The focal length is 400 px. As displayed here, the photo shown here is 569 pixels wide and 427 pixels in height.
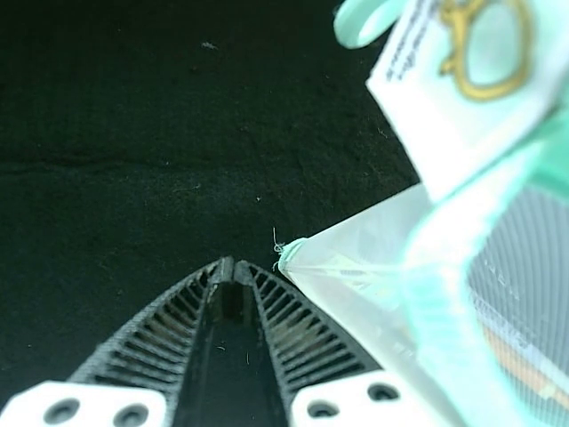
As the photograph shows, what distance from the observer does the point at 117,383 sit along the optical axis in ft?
0.261

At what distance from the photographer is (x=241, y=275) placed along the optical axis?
12.6 centimetres

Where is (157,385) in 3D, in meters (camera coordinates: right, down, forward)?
(-0.023, 0.035, 0.079)

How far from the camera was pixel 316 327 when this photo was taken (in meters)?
0.094

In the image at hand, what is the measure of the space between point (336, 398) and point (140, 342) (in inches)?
1.72

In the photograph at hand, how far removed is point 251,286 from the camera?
0.382ft

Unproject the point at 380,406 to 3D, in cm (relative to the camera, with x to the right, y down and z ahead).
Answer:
(1.9, 3.5, 7.2)

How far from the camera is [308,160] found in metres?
0.265

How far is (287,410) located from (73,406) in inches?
1.47

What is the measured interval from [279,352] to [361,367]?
17mm

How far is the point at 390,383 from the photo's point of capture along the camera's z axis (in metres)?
0.076

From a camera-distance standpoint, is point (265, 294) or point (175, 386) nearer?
point (175, 386)

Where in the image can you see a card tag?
(462, 71)

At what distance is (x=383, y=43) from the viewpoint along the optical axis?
0.918 ft

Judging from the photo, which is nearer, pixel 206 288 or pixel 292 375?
pixel 292 375

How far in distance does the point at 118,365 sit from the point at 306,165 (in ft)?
0.650

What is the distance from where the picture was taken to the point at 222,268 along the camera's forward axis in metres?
0.132

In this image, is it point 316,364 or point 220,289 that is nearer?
point 316,364
